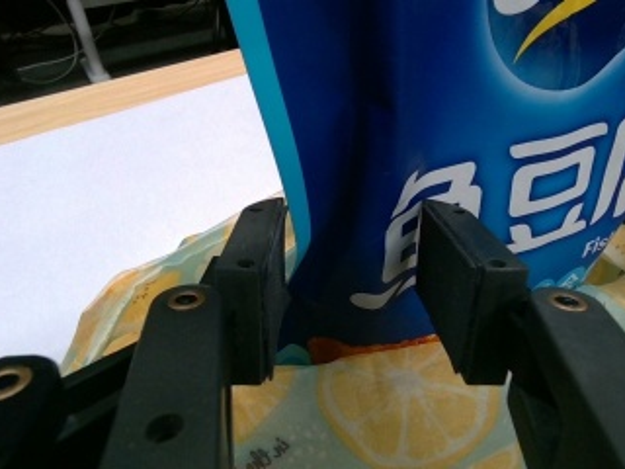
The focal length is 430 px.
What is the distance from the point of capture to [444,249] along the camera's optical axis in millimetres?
85

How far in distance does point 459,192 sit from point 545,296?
36 mm

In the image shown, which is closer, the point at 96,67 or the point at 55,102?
the point at 55,102

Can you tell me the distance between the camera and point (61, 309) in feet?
0.816

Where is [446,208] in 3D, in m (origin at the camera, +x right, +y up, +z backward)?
(0.029, 0.006, -0.092)

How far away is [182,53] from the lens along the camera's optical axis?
1750 mm

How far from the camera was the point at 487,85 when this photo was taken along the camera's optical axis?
94mm

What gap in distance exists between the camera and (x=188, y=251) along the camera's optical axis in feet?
0.608

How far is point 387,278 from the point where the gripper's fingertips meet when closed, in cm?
1.5

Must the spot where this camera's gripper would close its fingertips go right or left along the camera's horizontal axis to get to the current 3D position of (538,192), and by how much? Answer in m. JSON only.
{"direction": "right", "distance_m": 0.052}

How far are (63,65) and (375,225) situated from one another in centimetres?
192.1

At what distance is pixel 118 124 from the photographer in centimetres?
37.1

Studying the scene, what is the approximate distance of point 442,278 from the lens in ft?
0.282

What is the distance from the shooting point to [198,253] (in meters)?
0.183

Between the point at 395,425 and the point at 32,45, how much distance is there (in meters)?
2.113

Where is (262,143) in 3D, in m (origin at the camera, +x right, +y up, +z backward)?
(-0.042, 0.077, -0.360)

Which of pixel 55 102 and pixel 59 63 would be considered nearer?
pixel 55 102

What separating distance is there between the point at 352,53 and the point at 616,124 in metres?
0.089

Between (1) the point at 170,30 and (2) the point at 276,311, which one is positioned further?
(1) the point at 170,30

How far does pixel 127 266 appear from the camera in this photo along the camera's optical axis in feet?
0.887

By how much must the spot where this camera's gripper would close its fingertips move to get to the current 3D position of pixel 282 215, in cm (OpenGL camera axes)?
(-2.0, 1.2, 1.1)

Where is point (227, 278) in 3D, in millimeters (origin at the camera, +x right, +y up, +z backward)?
(-15, -8, -78)

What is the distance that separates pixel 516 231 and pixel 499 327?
5.5 centimetres

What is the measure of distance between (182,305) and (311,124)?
4.0cm

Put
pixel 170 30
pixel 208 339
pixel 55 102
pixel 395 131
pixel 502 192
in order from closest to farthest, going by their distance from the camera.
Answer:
pixel 208 339
pixel 395 131
pixel 502 192
pixel 55 102
pixel 170 30

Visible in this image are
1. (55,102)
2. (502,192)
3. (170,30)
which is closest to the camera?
(502,192)

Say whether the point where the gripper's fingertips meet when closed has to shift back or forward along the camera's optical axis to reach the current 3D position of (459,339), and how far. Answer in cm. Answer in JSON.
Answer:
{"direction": "back", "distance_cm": 3.3}
